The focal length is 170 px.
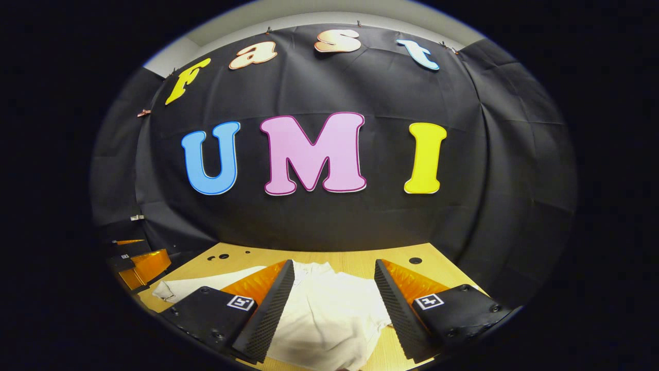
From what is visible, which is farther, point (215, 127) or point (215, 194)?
point (215, 194)

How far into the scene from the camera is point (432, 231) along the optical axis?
640mm

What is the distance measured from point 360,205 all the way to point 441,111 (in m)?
0.553

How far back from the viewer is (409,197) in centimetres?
59.0

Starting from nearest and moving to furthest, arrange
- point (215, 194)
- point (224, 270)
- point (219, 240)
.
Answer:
point (224, 270)
point (215, 194)
point (219, 240)

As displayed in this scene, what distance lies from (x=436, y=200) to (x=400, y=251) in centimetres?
29.2

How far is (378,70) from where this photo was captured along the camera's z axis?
0.446 meters

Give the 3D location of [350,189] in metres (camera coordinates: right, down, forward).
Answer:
(0.071, 0.001, 0.578)

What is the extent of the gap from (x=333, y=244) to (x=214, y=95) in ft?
2.966

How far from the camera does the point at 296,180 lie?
22.22 inches

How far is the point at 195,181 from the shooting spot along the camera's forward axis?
1.672 feet

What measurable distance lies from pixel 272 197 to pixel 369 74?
2.111 feet

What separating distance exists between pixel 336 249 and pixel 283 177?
41.1 centimetres

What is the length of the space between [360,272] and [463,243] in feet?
1.697

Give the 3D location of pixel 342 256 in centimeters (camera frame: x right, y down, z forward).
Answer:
(5.0, 31.9, 63.9)

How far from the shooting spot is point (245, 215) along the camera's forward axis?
61.7 centimetres

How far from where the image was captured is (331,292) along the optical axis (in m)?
0.402

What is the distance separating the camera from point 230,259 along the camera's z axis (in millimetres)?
570

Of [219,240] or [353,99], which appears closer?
[353,99]

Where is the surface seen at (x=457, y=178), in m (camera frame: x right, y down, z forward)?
(0.547, -0.057, 0.553)

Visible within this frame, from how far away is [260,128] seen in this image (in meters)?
0.505

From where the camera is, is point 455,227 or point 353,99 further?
point 455,227

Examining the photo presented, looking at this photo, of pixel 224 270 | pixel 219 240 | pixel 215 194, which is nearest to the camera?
pixel 224 270
